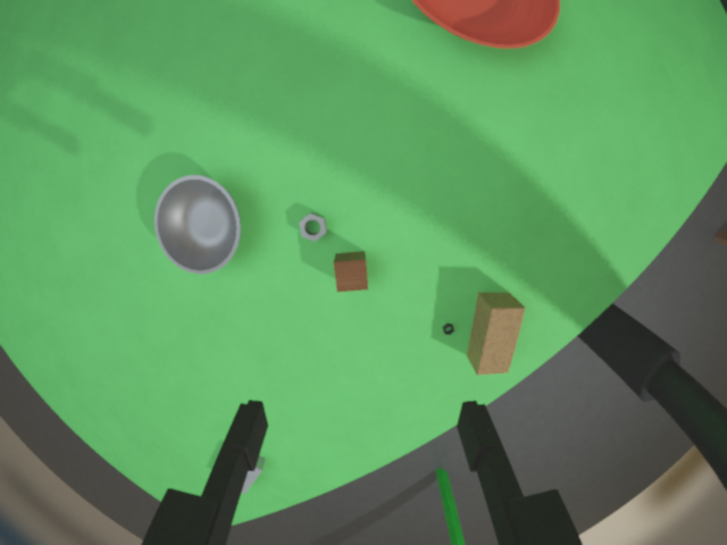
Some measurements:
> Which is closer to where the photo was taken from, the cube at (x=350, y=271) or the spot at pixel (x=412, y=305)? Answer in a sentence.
Pretty sure it's the cube at (x=350, y=271).
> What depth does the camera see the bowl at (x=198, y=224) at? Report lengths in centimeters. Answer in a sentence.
The bowl at (x=198, y=224) sits about 24.8 cm away.
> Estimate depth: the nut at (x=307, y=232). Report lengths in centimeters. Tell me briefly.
25.0 cm, roughly.
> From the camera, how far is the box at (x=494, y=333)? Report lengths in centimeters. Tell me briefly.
Depth: 25.2 cm.
